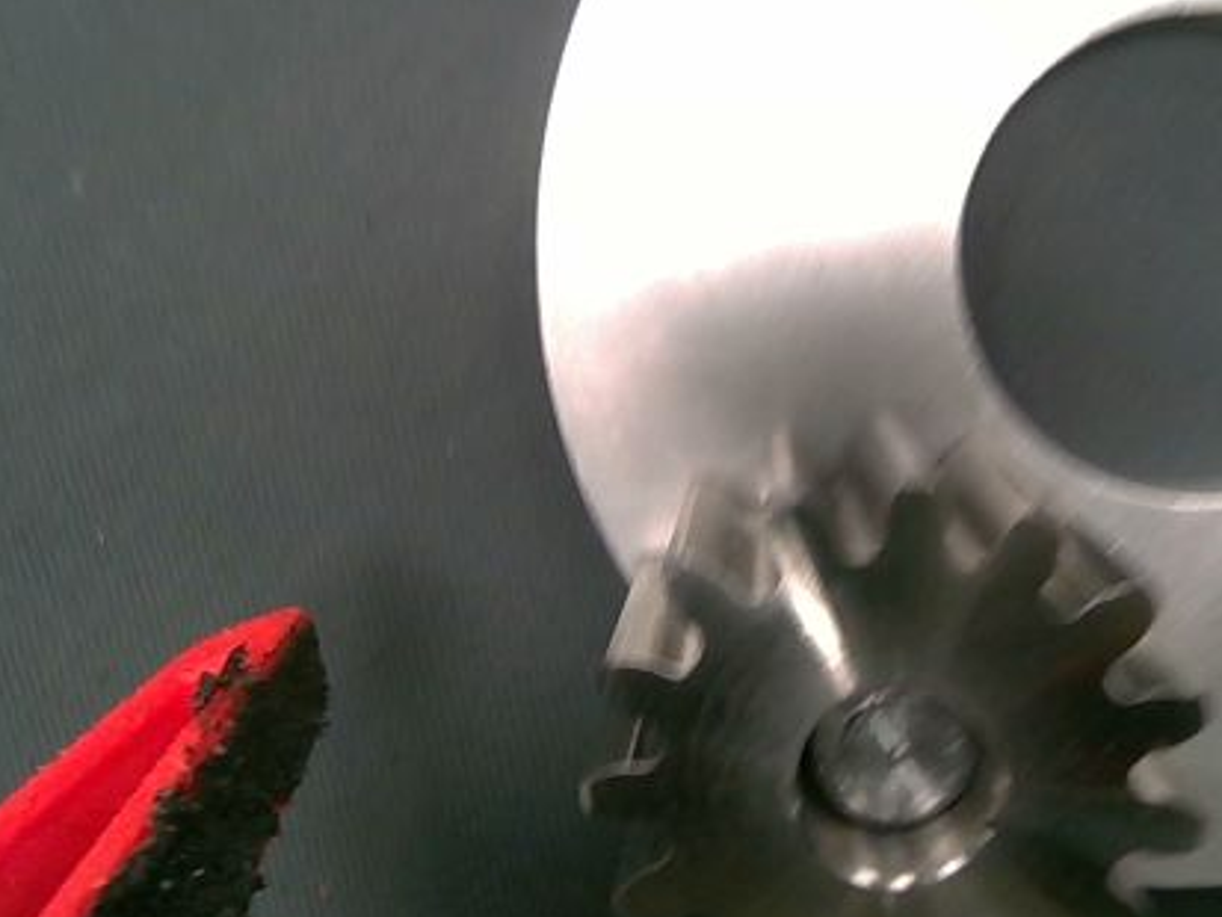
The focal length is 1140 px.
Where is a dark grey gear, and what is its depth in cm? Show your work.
Location: (992, 631)
Edge pixels: (613, 632), (1111, 865)
Apparent size = √((1111 − 613)² + (865 − 632)²) = 550 px
Real size ≈ 4.5 cm
Distance from the camera = focal length × real size ÷ apparent size = 1140 × 4.5 ÷ 550 = 9.3 cm
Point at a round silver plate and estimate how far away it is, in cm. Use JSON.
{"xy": [755, 246], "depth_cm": 11.8}
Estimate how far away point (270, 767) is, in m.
0.087
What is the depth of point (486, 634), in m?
0.128
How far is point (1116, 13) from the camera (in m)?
0.117
